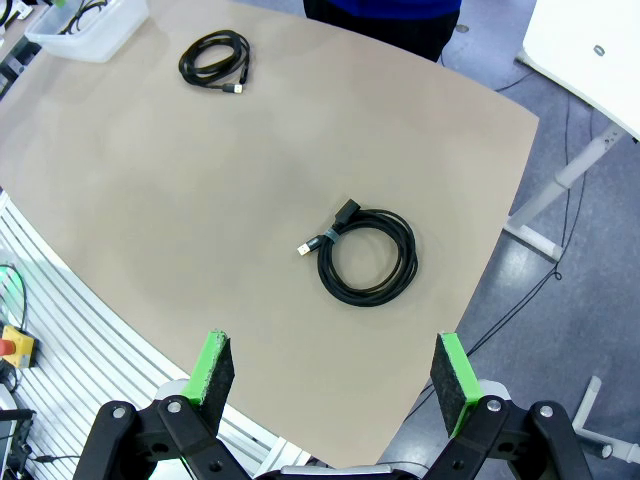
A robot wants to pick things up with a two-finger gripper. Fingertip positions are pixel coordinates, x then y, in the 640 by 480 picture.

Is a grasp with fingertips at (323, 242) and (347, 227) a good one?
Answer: No

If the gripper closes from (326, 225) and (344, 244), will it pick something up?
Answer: Yes

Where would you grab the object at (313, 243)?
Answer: [[387, 260], [423, 265]]

